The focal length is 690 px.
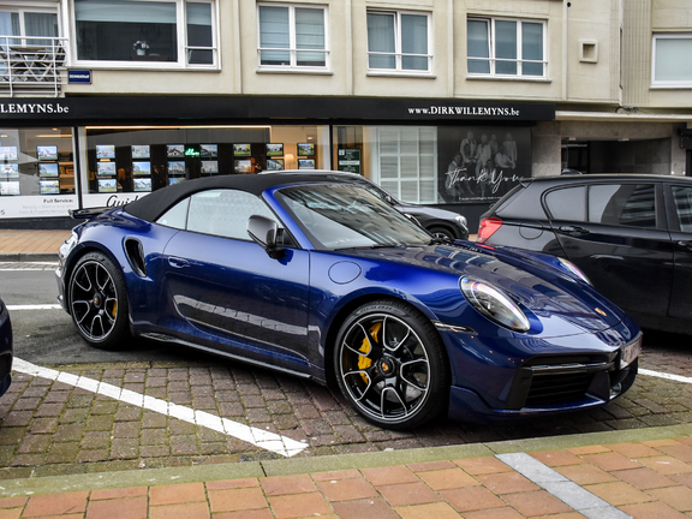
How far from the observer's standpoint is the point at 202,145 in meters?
17.8

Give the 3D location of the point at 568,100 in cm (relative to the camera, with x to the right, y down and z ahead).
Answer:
(652, -466, 2013)

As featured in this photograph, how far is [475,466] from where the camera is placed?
10.3 ft

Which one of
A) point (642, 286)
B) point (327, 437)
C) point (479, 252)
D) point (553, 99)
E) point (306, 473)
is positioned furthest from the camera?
point (553, 99)

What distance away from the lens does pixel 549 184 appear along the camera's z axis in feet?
20.6

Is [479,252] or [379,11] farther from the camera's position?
[379,11]

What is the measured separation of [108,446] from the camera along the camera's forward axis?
11.3ft

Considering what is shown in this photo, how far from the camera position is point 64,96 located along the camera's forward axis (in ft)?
54.2

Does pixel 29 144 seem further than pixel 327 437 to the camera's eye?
Yes

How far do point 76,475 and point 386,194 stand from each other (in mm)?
9152

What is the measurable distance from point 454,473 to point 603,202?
3.68m

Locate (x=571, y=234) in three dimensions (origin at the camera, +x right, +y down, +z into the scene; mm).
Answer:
(1950, -213, 5956)

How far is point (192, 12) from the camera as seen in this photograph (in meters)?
17.3

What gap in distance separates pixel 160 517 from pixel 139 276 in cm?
252

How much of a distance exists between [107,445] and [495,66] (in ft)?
59.5

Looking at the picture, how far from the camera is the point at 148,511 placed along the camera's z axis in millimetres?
2663

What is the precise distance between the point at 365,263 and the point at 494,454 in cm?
126

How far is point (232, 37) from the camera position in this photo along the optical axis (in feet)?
56.8

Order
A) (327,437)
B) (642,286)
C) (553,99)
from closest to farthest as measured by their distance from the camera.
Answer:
(327,437), (642,286), (553,99)

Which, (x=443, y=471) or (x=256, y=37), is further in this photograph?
(x=256, y=37)

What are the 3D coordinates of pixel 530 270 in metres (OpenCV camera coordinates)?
(1.15, 0.07, 4.28)

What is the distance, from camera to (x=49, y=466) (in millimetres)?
3205

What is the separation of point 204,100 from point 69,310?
12.5m
